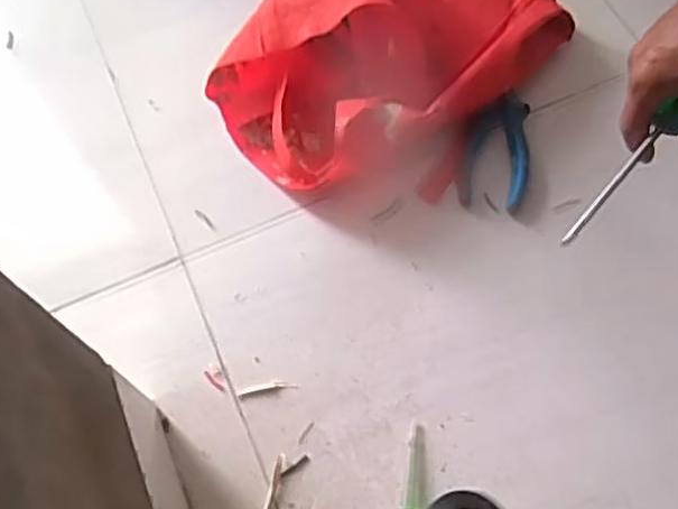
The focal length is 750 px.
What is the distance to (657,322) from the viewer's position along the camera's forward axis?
0.624m

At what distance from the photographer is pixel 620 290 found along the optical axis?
25.09 inches

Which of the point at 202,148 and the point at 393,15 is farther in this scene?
the point at 202,148

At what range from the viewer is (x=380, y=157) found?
66.0 cm

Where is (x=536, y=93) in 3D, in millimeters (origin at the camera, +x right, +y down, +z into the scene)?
(191, -156, 716)

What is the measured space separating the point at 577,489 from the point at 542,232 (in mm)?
225

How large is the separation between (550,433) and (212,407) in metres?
0.270

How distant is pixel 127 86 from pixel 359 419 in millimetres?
427

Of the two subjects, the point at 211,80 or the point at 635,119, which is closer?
the point at 635,119

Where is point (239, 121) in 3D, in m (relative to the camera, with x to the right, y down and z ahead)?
(-0.094, -0.126, 0.720)

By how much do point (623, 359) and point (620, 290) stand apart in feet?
0.206

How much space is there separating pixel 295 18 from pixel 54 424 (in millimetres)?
450

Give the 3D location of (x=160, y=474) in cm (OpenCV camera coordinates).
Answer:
(-13.7, 17.0, 58.6)

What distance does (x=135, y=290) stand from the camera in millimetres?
665

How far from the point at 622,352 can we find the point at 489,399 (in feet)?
0.400

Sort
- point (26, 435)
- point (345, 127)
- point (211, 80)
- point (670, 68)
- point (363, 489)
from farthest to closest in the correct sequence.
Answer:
point (211, 80), point (345, 127), point (363, 489), point (670, 68), point (26, 435)

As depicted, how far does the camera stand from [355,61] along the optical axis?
686 mm

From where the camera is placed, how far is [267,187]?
2.299 feet

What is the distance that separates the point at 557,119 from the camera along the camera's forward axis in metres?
0.710

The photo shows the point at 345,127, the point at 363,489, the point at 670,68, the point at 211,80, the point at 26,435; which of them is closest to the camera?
the point at 26,435

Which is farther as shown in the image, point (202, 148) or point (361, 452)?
point (202, 148)

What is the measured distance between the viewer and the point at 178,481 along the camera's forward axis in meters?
0.583

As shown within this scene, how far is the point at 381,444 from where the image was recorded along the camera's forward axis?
23.04 inches
